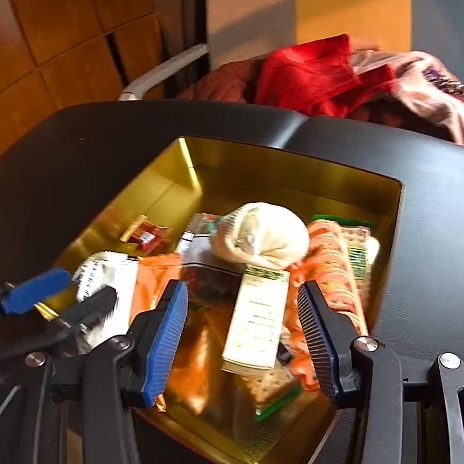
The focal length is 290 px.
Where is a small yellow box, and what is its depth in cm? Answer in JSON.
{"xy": [259, 319], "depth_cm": 17.1}
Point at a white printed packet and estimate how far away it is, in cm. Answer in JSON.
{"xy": [104, 271], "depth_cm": 19.1}
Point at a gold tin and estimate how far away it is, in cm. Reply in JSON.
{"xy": [190, 172], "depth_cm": 39.1}
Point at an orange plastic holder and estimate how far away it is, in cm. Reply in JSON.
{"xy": [332, 257], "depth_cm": 20.0}
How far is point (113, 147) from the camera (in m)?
0.520
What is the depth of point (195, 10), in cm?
101.1
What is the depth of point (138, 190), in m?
0.323
